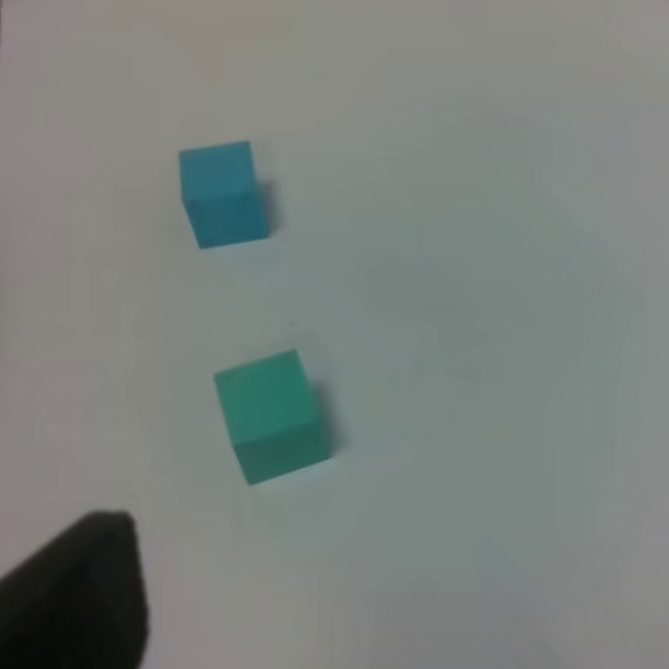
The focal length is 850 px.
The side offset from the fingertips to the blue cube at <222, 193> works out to 8 cm to the left.
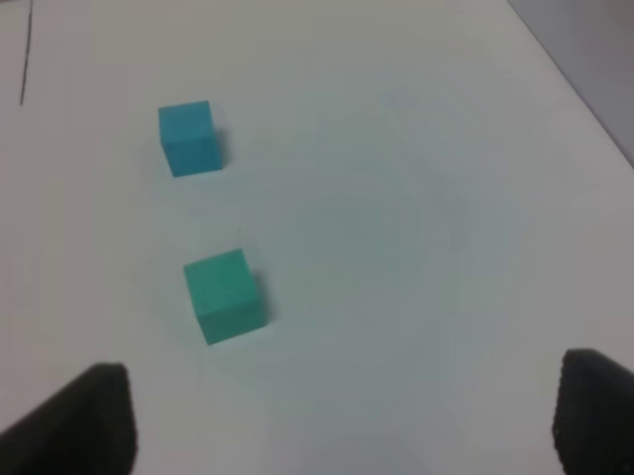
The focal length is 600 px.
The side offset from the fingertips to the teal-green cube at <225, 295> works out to 5 cm to the left.
